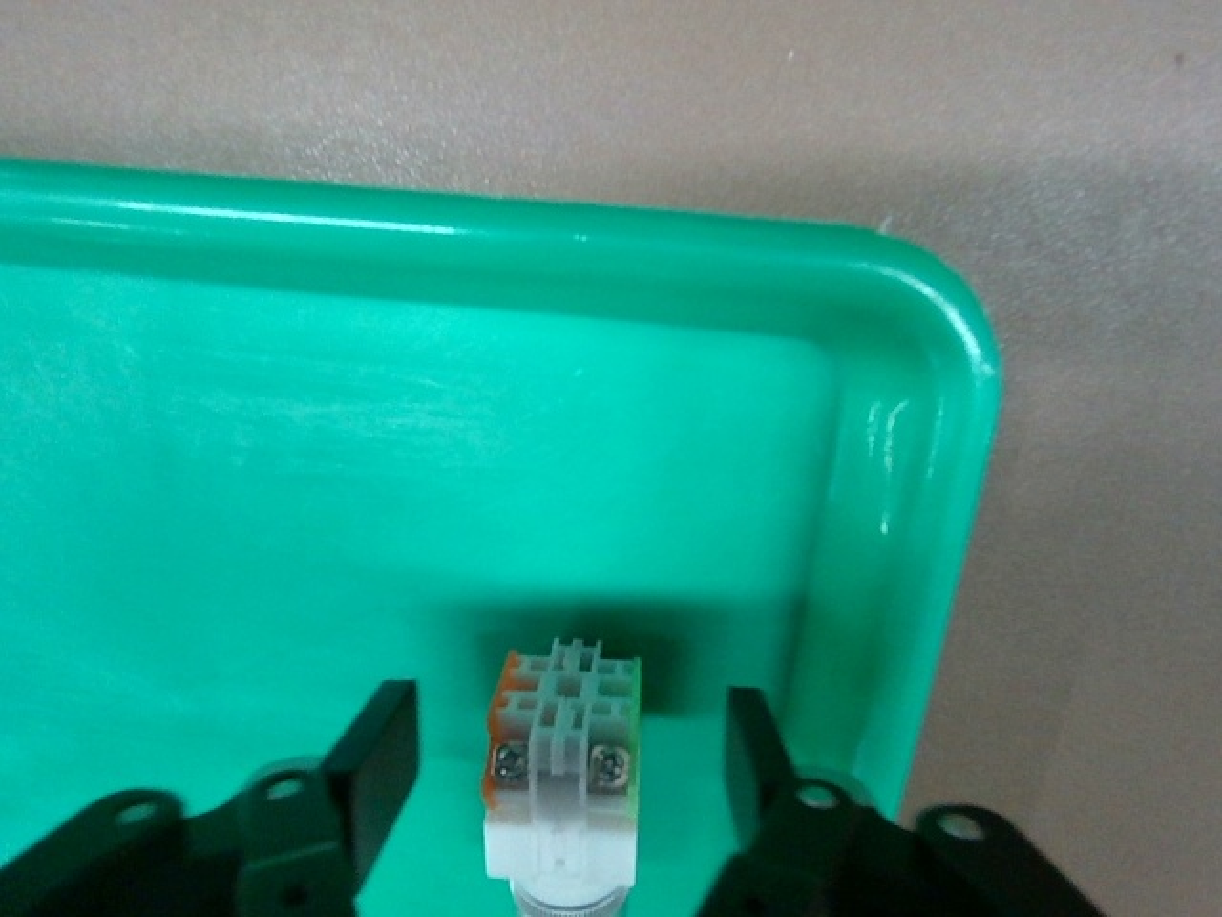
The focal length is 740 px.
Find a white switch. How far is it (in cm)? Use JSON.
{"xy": [564, 755], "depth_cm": 13.6}
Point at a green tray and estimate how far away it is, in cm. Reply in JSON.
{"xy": [575, 251], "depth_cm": 11.7}
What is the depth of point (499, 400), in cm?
15.2
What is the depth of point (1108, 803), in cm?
17.3
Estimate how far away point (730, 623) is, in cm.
16.4
